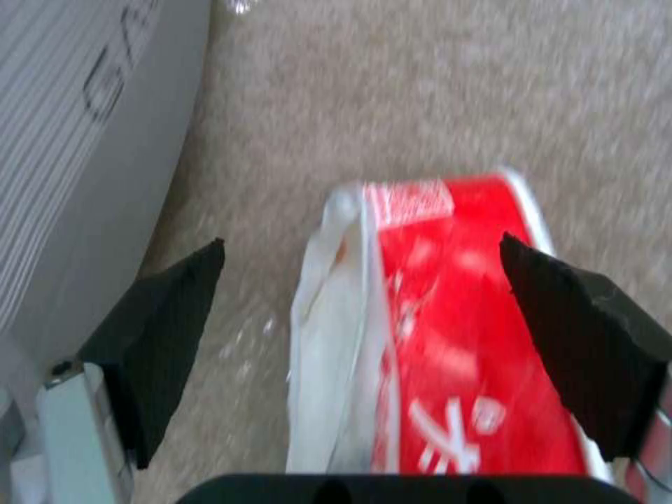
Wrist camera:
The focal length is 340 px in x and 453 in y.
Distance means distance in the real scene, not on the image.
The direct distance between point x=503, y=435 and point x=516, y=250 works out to 5 centimetres.
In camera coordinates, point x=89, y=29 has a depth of 12 centimetres.
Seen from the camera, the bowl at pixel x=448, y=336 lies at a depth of 12 centimetres.
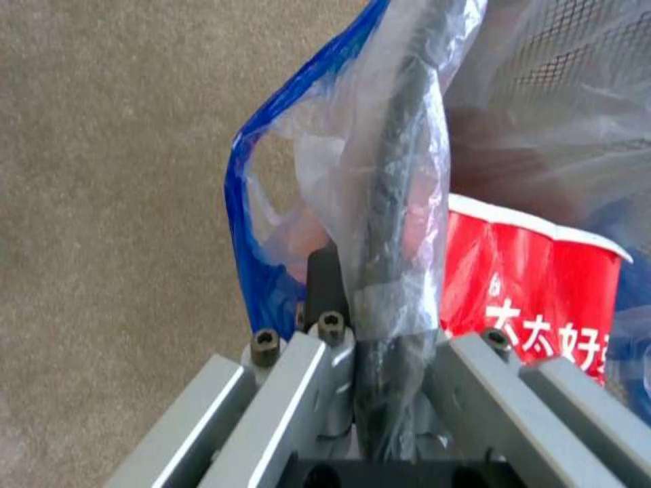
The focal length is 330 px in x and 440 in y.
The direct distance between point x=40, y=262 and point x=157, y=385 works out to 17 centimetres.
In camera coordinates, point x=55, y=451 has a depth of 36 centimetres.
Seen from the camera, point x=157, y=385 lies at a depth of 40 centimetres.
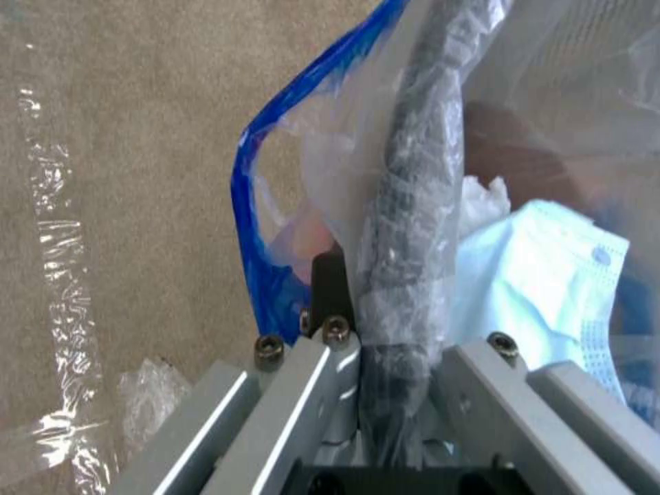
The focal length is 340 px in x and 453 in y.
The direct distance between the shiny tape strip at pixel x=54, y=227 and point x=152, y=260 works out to 11 centimetres.
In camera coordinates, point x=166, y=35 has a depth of 47 centimetres.
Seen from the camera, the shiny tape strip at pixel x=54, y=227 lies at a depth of 40 centimetres.
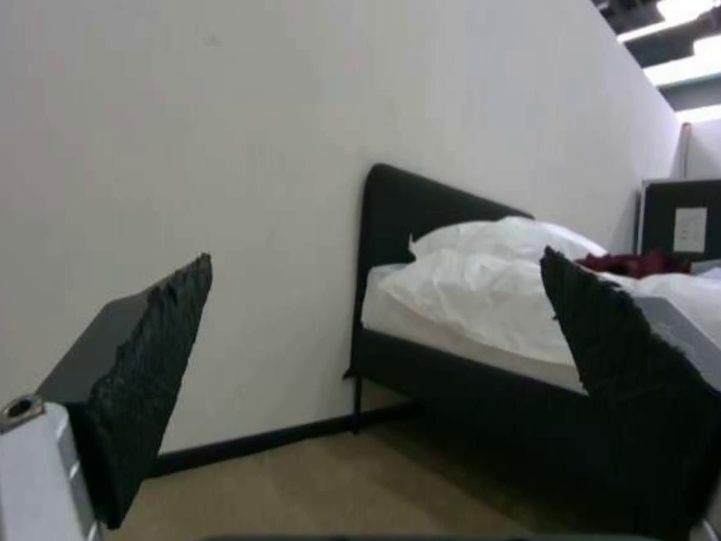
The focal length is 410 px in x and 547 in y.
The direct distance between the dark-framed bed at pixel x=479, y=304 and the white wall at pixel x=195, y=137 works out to 91 centimetres.
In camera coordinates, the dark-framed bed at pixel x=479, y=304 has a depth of 122 centimetres.
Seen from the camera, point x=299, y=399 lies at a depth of 148 centimetres.
